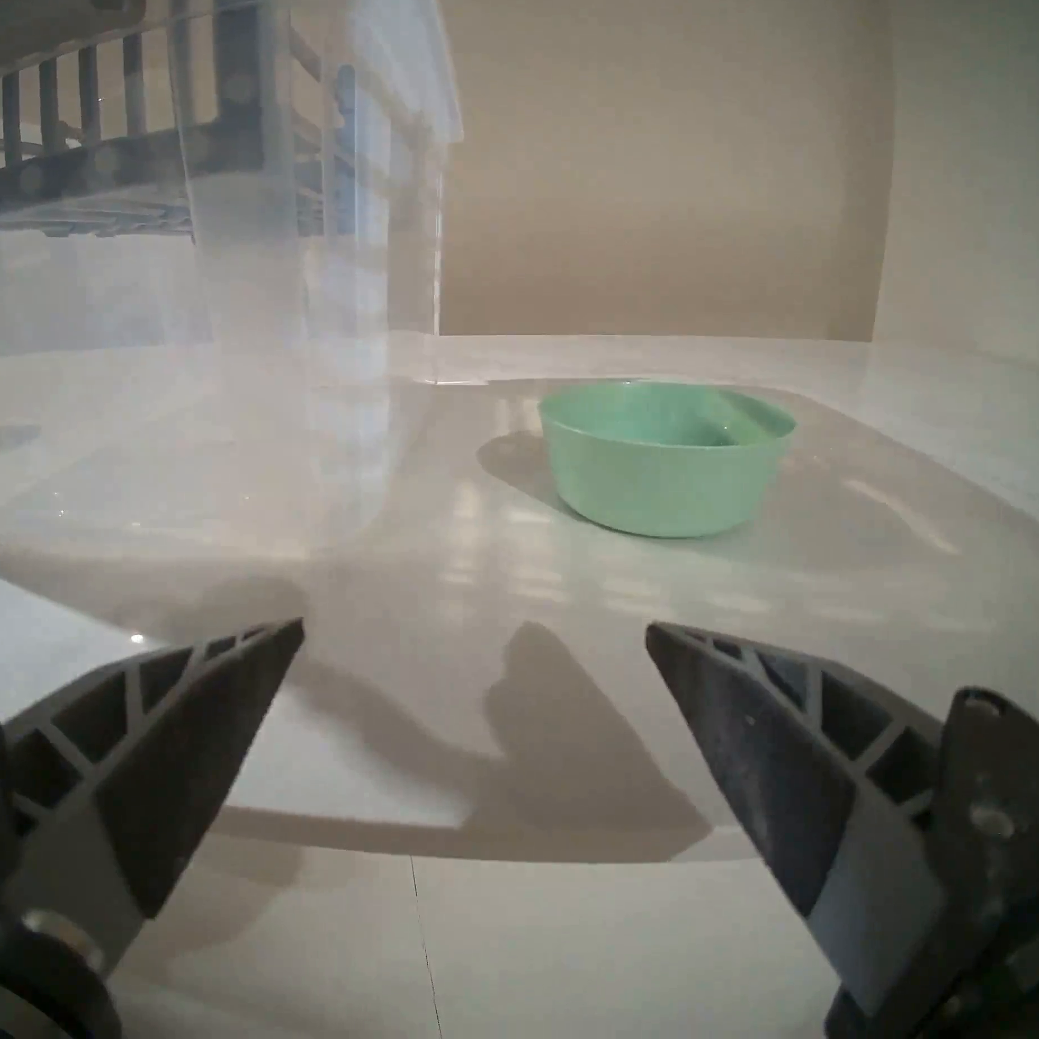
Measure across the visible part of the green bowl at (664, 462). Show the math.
Real size ~ 9.7 cm
Opposite edges: (547, 451), (777, 468)
Size in pixels = sqrt((777 - 547)**2 + (468 - 451)**2) = 231 px
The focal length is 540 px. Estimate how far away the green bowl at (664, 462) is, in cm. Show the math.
Distance from the camera = focal length * real size / size in pixels = 540 * 9.7 / 231 = 22.7 cm
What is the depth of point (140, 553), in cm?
22.5
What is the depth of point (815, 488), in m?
0.284
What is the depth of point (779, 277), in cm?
109.2
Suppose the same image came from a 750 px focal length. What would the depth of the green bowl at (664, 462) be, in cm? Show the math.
Distance from the camera = focal length * real size / size in pixels = 750 * 9.7 / 231 = 31.5 cm
